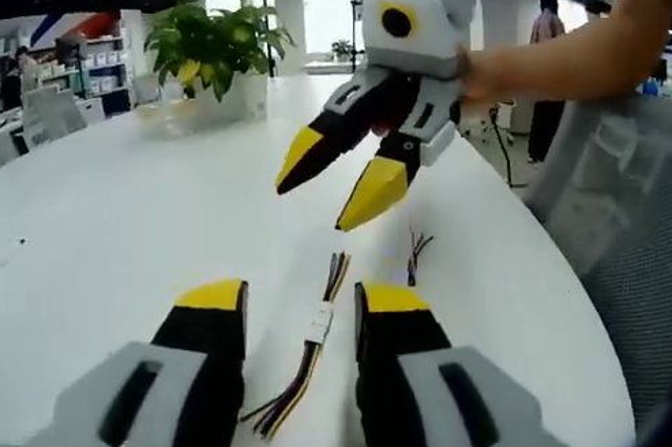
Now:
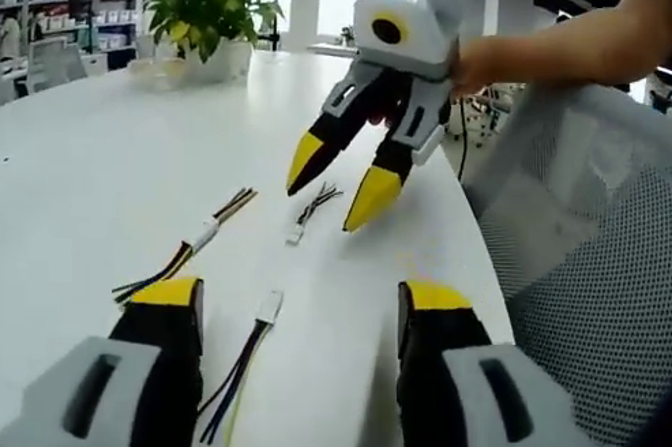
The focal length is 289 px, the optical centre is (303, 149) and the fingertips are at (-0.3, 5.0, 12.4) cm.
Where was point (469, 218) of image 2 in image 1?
[532, 222]
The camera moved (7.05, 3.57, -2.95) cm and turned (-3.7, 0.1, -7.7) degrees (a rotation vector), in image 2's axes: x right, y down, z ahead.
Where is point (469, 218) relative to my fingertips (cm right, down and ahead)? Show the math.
Match in image 1: (532, 222)
Lens distortion: too large to triangulate
Depth: about 24.5 cm
Right of the camera: about 16.3 cm
Down from the camera: about 6.8 cm
Offset = (right, down, depth) - fingertips = (16.3, 6.8, 24.5) - (-0.3, 5.0, 12.4) = (16.6, 1.8, 12.1) cm
Between the fingers? no
